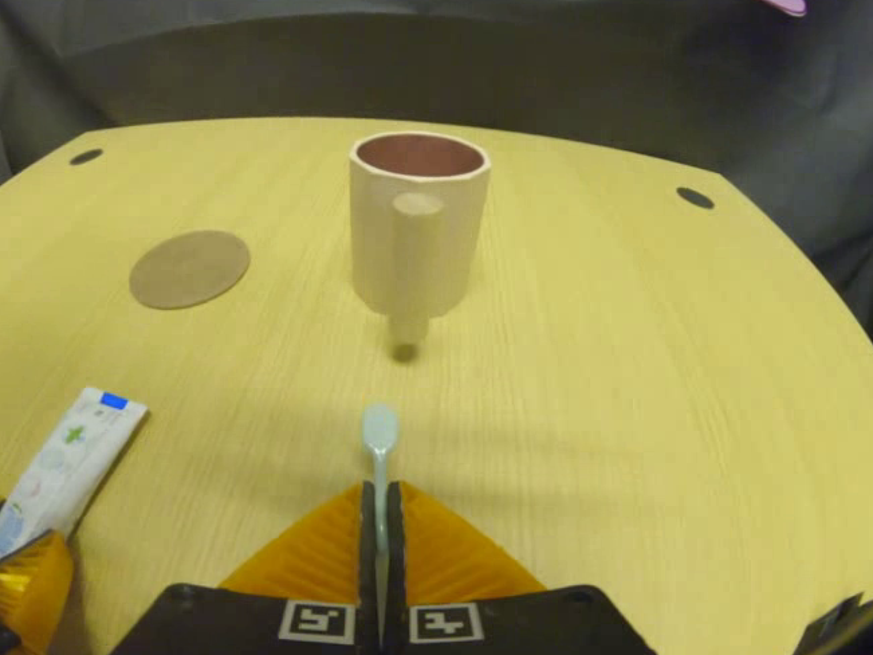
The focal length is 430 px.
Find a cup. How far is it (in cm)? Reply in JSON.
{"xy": [416, 231], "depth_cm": 18.2}
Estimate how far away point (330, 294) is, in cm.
27.9
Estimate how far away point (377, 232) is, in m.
0.231
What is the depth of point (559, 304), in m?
0.282
